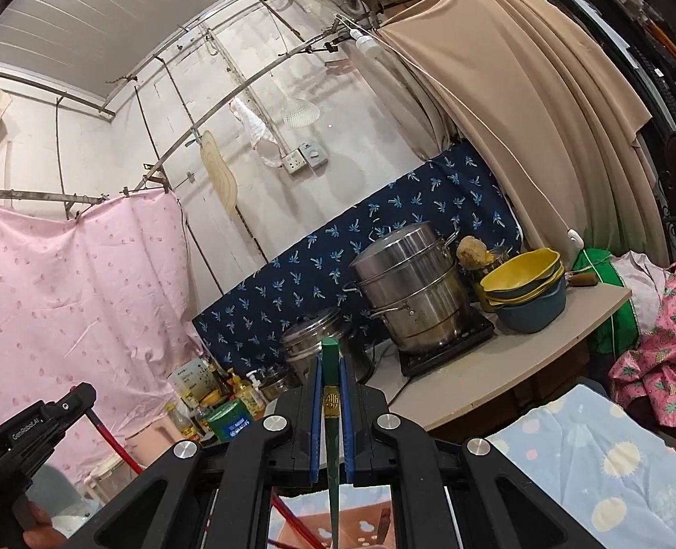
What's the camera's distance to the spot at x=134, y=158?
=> 131.8 cm
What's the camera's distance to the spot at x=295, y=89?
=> 118.0 cm
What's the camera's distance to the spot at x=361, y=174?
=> 118.2 cm
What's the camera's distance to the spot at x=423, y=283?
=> 70.8 cm
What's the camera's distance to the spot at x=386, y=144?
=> 115.7 cm
